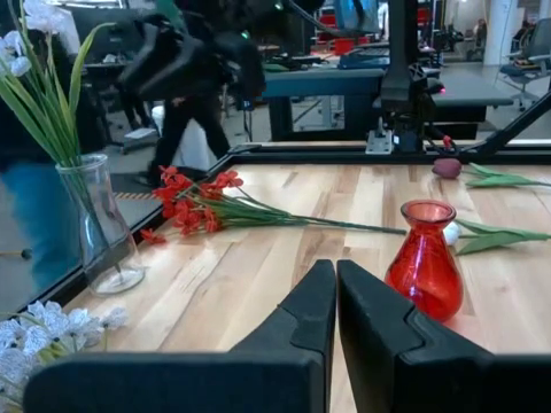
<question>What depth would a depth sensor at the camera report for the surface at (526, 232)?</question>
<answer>414 millimetres.</answer>
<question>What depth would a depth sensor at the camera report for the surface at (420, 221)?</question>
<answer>281 millimetres.</answer>
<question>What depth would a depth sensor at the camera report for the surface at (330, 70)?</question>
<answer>1032 millimetres.</answer>
